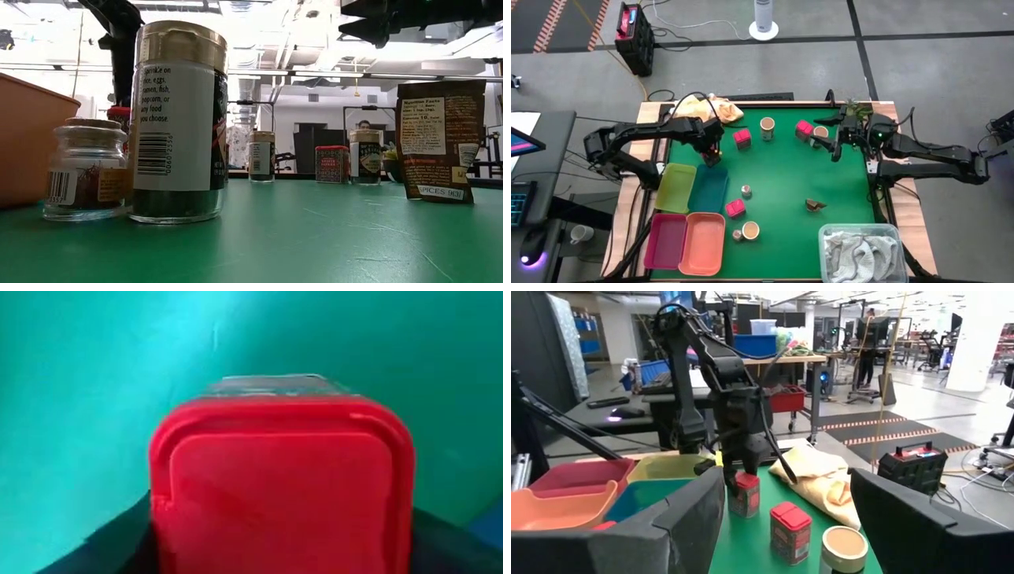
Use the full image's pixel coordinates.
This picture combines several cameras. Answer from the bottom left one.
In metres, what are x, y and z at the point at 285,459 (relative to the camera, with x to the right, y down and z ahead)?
(0.006, 0.005, 0.074)

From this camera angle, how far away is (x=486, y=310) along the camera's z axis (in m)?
0.147

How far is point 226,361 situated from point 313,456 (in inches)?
3.33

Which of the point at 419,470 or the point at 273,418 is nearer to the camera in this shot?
the point at 273,418

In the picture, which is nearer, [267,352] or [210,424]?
[210,424]

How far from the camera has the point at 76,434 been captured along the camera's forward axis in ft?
0.511

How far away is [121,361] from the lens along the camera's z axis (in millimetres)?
150

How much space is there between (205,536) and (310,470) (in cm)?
2.2

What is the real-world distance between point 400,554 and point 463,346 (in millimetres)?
100

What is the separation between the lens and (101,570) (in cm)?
6.3

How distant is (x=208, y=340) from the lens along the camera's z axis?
0.489 ft

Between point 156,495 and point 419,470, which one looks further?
point 419,470

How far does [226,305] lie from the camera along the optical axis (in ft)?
0.481

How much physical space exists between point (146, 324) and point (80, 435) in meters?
0.048

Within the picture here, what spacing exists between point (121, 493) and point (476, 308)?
14.1cm

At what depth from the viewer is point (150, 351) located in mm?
150

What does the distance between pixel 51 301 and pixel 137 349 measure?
34 mm

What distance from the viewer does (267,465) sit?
0.243ft

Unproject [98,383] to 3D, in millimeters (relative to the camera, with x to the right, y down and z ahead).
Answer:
(-55, -18, 152)

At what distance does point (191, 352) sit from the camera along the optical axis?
5.90 inches

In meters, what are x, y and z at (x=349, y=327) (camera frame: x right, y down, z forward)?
(0.033, -0.036, 0.148)
